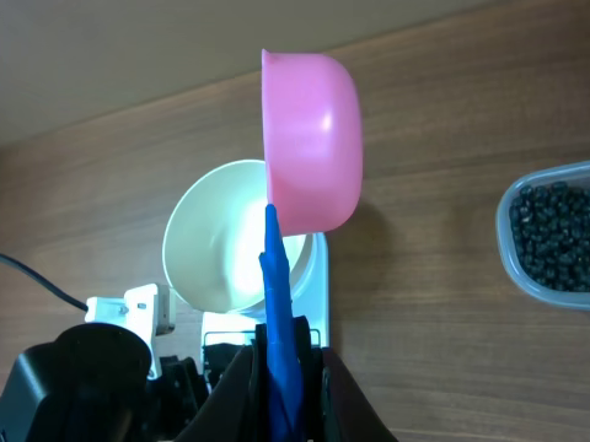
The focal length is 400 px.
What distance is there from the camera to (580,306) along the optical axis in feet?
0.986

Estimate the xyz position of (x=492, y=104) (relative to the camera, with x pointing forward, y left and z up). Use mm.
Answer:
(462, -229, 135)

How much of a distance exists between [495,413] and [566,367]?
0.234ft

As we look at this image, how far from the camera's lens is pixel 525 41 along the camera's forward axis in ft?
1.569

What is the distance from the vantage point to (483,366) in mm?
366

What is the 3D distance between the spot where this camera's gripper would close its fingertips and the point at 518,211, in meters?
0.310

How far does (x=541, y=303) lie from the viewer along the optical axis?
368 mm

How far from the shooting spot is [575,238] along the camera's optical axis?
1.056ft

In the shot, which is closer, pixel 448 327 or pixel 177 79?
pixel 448 327

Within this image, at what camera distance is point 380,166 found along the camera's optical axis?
48.7 centimetres

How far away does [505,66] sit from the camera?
18.70 inches

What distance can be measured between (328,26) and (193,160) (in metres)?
0.279

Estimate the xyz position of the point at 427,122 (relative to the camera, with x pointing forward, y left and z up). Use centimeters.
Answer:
(48.6, -16.1, 12.0)

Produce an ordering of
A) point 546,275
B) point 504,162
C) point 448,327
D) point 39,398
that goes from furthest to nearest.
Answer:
point 504,162 > point 448,327 > point 546,275 > point 39,398

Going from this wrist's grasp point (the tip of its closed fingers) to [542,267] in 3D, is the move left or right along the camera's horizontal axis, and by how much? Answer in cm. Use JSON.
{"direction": "right", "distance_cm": 19.7}

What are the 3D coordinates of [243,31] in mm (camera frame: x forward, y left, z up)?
(575, 74, 276)

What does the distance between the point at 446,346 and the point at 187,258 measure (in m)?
0.284

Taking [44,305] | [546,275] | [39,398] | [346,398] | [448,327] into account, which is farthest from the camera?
[44,305]

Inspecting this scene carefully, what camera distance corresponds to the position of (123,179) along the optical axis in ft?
2.157

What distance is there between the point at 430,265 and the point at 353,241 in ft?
0.294

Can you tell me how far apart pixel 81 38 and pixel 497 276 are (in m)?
0.647

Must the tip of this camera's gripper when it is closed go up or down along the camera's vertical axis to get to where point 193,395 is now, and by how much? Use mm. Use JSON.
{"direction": "down", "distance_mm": 104}

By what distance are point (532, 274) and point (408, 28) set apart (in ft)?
1.283

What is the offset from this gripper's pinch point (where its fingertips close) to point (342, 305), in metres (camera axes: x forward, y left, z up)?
(0.343, -0.053, -0.058)

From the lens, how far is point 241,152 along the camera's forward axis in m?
0.581

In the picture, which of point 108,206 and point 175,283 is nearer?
point 175,283

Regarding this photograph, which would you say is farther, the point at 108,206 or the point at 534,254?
the point at 108,206
